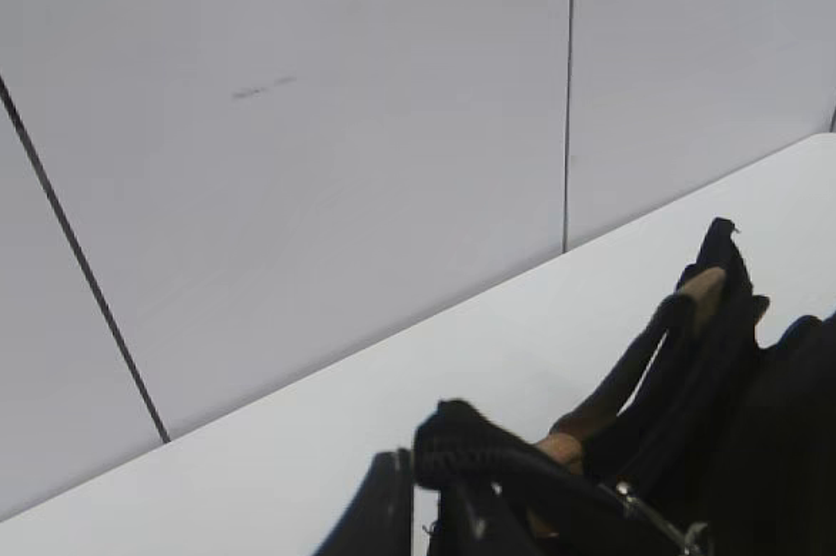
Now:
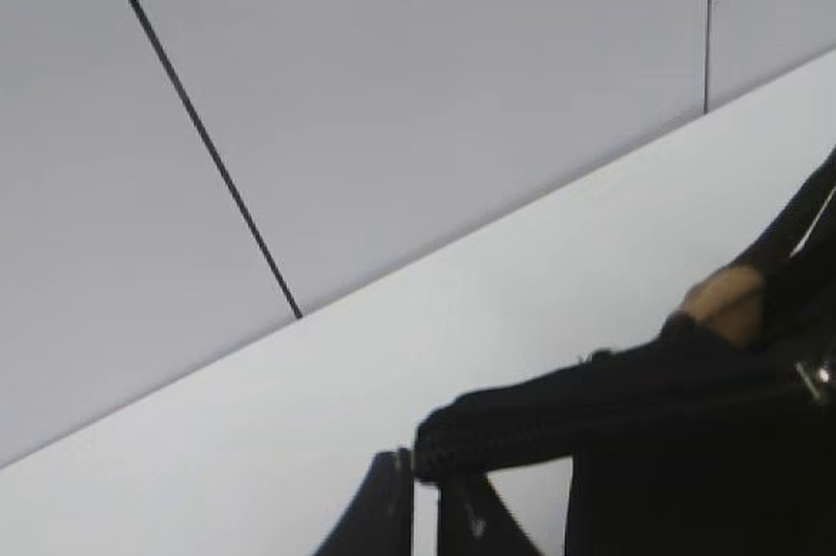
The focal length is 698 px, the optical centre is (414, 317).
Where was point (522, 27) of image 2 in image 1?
[399, 174]
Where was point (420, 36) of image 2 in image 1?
[302, 178]
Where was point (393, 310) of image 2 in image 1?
[267, 435]
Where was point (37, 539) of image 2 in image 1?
out of view
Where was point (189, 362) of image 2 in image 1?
[42, 490]
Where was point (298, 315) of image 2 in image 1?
[166, 439]
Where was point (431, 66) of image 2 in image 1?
[313, 204]
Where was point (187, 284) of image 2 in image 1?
[47, 409]
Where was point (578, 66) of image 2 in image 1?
[450, 208]
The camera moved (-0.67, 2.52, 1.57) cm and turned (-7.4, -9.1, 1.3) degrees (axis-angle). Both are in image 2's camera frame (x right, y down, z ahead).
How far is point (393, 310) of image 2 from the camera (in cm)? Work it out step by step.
In image 1: (267, 435)
Lens distortion: small
Without the rotation = (267, 435) rotated by (7.4, 9.1, -1.3) degrees = (383, 344)
Disparity in y = 344 - 310 = 34 px
Pixels from centre = 344 - 317 = 27 px
Depth = (focal length * move down - pixels from centre * move ahead) / disparity = (698 * 2.52 - 27 * 1.57) / 34 = (1758.96 - 42.39) / 34 = 1716.57 / 34 = 50.5 cm
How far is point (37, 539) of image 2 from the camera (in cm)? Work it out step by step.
In image 1: out of view, so can't triangulate
Depth by eye ≈ 45.5 cm
